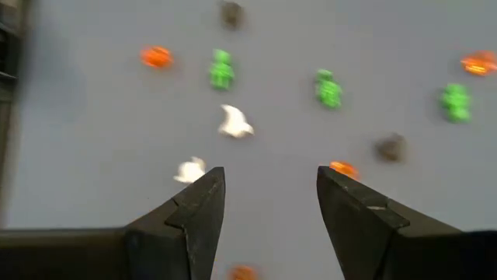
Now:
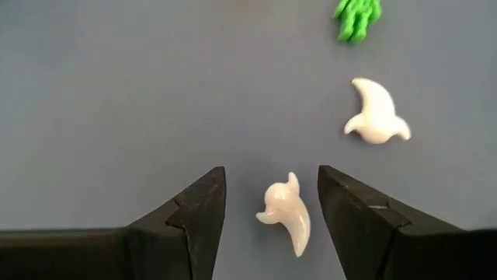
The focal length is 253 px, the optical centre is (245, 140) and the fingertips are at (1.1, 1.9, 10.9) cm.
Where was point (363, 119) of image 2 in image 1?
[227, 125]
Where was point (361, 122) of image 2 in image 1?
[226, 126]
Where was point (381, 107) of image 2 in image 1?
[235, 118]
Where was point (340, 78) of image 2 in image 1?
[215, 106]
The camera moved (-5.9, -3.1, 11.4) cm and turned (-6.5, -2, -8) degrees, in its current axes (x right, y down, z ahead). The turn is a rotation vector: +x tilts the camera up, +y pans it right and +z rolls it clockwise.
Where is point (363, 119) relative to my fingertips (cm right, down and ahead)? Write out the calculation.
Same point in image 1: (227, 125)
Lens distortion: small
Corrected for the turn = (227, 125) rotated by (6.5, 2, 8) degrees = (240, 94)
Parallax in x = 240 - 363 = -123 px
Pixels from centre = 240 - 245 = -5 px
Depth = (focal length × move right - pixels from centre × move ahead) / parallax = (253 × (-5.9) - (-5) × 11.4) / (-123) = (-1492.7 - (-57)) / (-123) = -1435.7 / (-123) = 11.7 cm
Right of the camera = (x - centre x) × depth / focal length = (363 - 245) × 11.7 / 253 = 5.5 cm
Down from the camera = (y - centre y) × depth / focal length = (119 - 140) × 11.7 / 253 = -1.0 cm
From the fingertips = (right, down, depth) - fingertips = (5.5, -1.0, 11.7) - (1.1, 1.9, 10.9) = (4.4, -2.9, 0.8) cm
Between the fingers? no
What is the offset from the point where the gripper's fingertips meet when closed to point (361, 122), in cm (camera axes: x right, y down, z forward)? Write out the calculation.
Same point in image 1: (226, 126)
Lens distortion: small
Corrected for the turn = (226, 126) rotated by (6.5, 2, 8) degrees = (239, 95)
Parallax in x = 239 - 361 = -122 px
Pixels from centre = 239 - 245 = -6 px
Depth = (focal length × move right - pixels from centre × move ahead) / parallax = (253 × (-5.9) - (-6) × 11.4) / (-122) = (-1492.7 - (-68.4)) / (-122) = -1424.3 / (-122) = 11.7 cm
Right of the camera = (x - centre x) × depth / focal length = (361 - 245) × 11.7 / 253 = 5.4 cm
Down from the camera = (y - centre y) × depth / focal length = (122 - 140) × 11.7 / 253 = -0.8 cm
From the fingertips = (right, down, depth) - fingertips = (5.4, -0.8, 11.7) - (1.1, 1.9, 10.9) = (4.3, -2.7, 0.8) cm
Between the fingers? no
